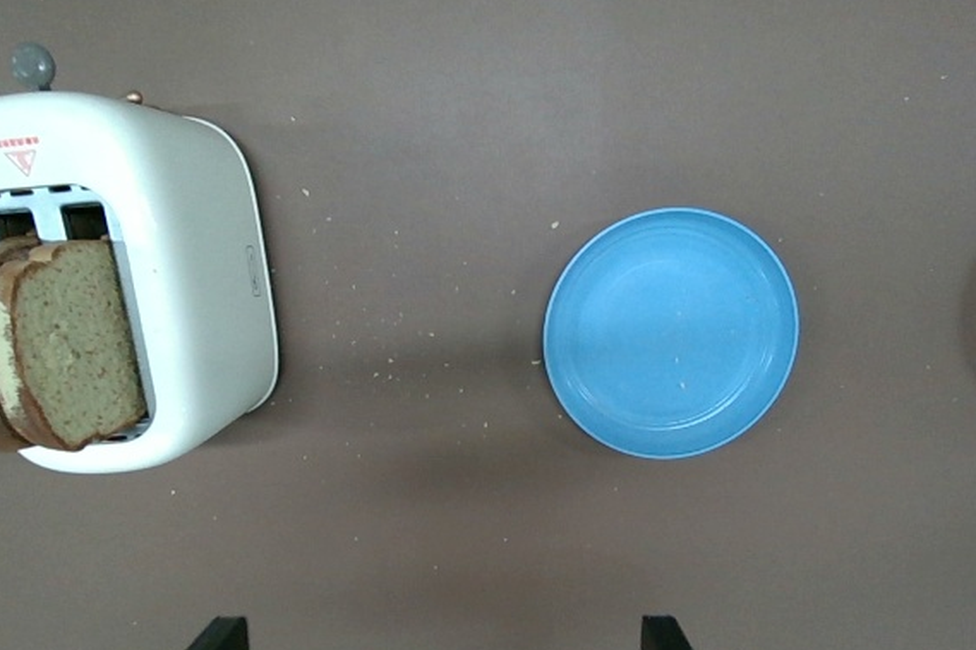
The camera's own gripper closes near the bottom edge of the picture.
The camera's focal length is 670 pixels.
To get the tool pointing straight at the toaster, which way do I go and by how much?
[1] 0.227 m left; 0.162 m up
[2] 0.227 m left; 0.162 m down
[3] 0.227 m right; 0.162 m up
[4] 0.227 m right; 0.162 m down
1
The tan bread slice located at (x=55, y=321) or the blue plate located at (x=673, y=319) — which is the hand nearer to?
[1] the tan bread slice
[2] the blue plate
1
Along the approach direction, how far must the gripper still advance to reach the toaster?
[1] 0.405 m
[2] 0.213 m
2
